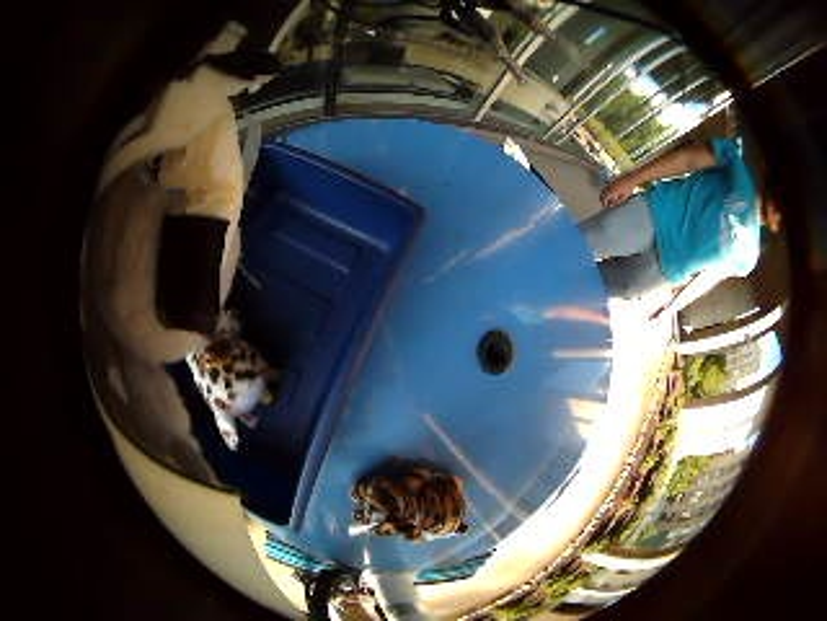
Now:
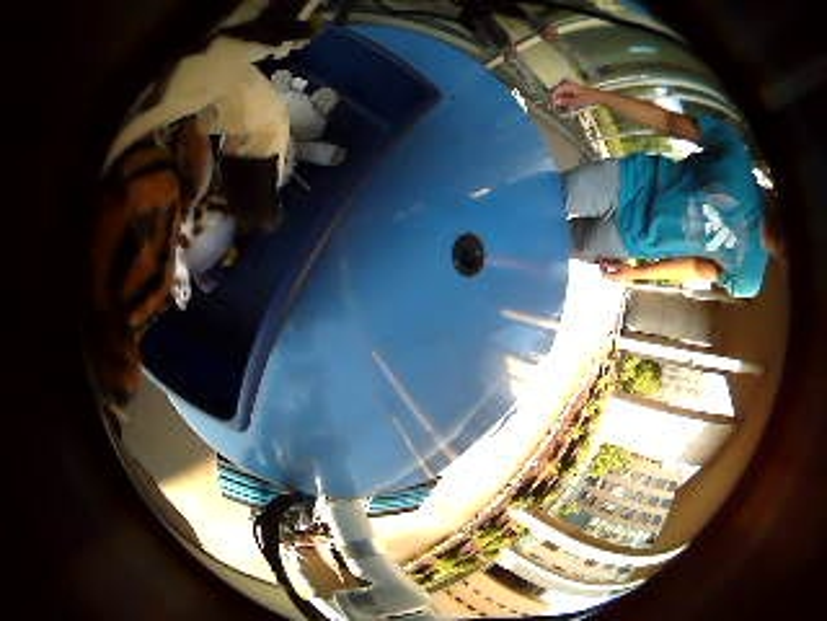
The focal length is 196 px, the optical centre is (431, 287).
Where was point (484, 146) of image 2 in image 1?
[491, 224]
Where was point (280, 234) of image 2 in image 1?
[306, 372]
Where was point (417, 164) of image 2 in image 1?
[426, 272]
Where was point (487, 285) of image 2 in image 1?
[522, 367]
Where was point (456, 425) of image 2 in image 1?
[507, 506]
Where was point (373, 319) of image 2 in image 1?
[406, 436]
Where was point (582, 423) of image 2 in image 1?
[657, 448]
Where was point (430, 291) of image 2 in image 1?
[461, 398]
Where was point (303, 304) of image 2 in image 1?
[338, 429]
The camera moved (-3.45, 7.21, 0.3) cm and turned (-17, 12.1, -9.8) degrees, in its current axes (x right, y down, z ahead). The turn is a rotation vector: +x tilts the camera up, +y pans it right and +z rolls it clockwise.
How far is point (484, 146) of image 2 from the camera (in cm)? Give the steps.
In image 1: (491, 224)
Lens distortion: too large to triangulate
Depth ≈ 33.6 cm
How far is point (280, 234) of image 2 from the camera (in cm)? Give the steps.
In image 1: (306, 372)
Lens distortion: too large to triangulate
Depth ≈ 17.4 cm
